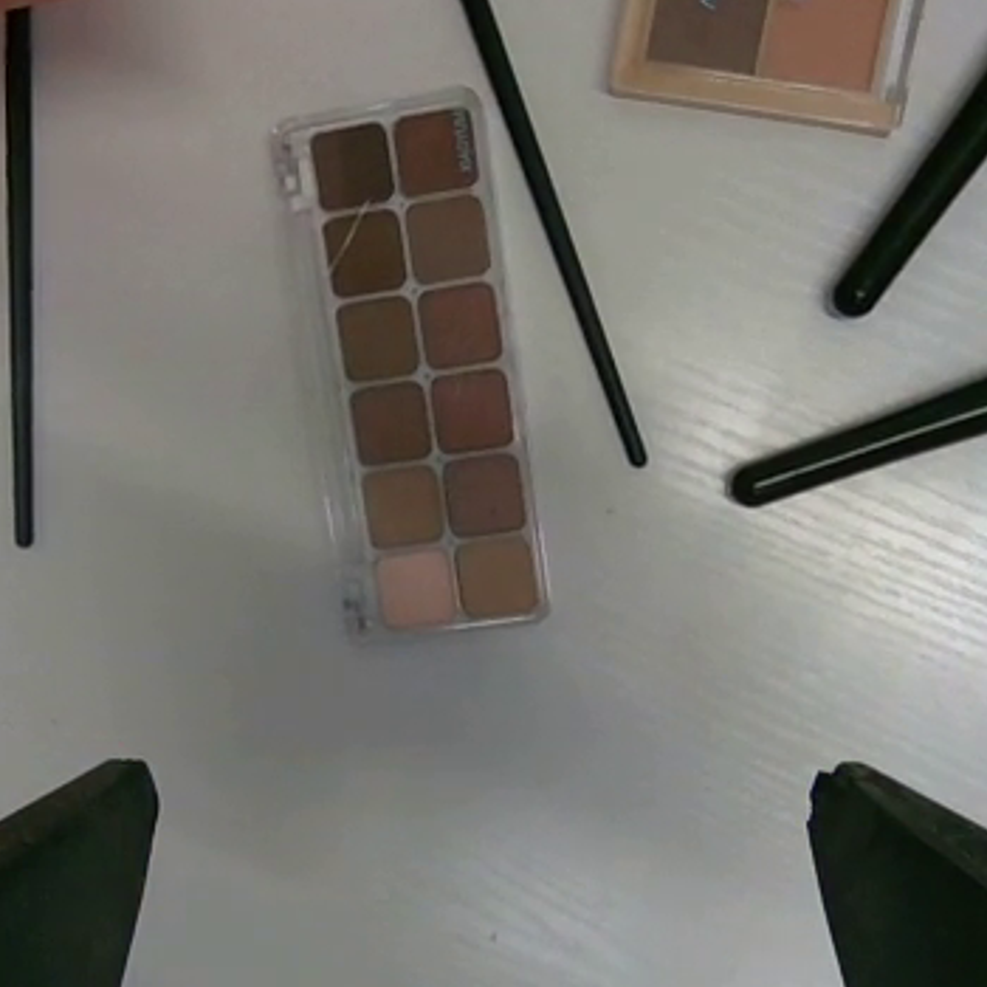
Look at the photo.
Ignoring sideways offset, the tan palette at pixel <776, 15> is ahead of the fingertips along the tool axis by 19.1 cm.
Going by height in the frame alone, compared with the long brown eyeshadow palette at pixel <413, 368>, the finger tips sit lower.
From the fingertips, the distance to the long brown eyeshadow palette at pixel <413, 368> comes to 15.4 cm.
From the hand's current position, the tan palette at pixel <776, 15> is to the right.
